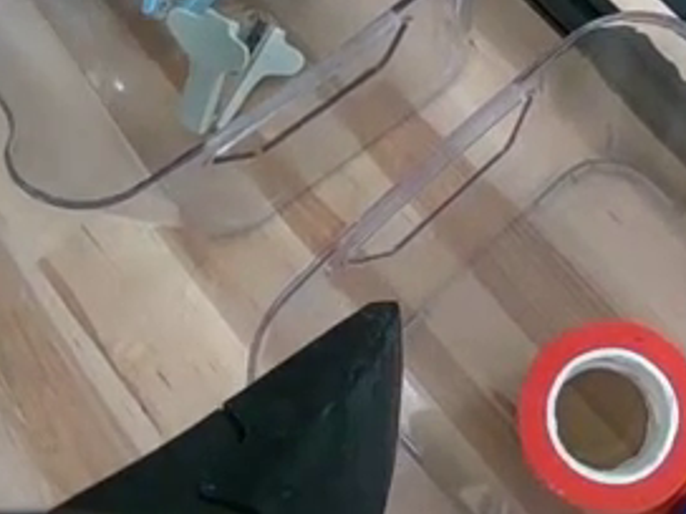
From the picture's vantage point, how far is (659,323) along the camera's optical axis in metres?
0.31

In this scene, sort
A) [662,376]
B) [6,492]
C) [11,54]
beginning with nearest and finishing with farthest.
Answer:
[662,376] < [6,492] < [11,54]

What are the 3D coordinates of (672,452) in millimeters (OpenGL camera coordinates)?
(103, -62, -246)

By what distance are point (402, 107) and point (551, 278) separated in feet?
0.32

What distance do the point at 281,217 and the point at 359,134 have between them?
48 mm

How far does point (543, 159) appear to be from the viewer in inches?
12.92

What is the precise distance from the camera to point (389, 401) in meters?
0.10

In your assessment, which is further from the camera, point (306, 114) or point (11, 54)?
point (11, 54)

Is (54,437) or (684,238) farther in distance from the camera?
(54,437)

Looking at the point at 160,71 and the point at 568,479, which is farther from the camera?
the point at 160,71

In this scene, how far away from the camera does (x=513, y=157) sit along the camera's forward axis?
331 mm

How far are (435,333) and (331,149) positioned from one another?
0.09 metres

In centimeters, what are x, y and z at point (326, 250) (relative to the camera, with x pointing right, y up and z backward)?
(-0.5, 0.3, -34.2)

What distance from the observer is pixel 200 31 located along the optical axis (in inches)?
12.88

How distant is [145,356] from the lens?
351mm

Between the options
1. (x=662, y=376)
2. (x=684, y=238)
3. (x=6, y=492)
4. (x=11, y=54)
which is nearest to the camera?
(x=662, y=376)

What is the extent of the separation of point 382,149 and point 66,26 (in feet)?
0.52

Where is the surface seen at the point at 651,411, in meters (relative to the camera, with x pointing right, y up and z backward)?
(0.101, -0.051, -0.257)

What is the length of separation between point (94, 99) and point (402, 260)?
0.16 m

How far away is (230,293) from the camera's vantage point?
13.70 inches

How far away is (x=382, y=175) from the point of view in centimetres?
34.3

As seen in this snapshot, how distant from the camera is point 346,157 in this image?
348 millimetres

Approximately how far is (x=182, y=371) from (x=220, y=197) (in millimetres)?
72
